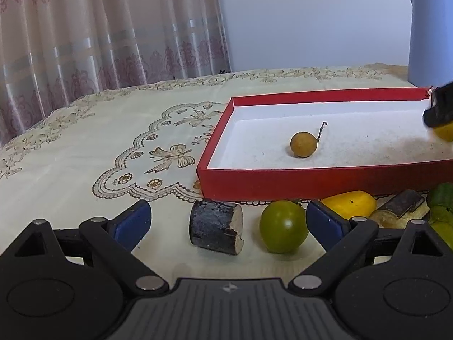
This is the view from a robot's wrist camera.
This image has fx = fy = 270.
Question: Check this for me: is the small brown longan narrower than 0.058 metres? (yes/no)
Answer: yes

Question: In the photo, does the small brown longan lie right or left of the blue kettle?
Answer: left

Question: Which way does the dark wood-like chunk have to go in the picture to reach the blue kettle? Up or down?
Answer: up

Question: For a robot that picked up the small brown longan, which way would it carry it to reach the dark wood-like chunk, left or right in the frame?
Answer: left

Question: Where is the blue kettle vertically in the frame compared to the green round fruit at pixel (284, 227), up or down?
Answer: up

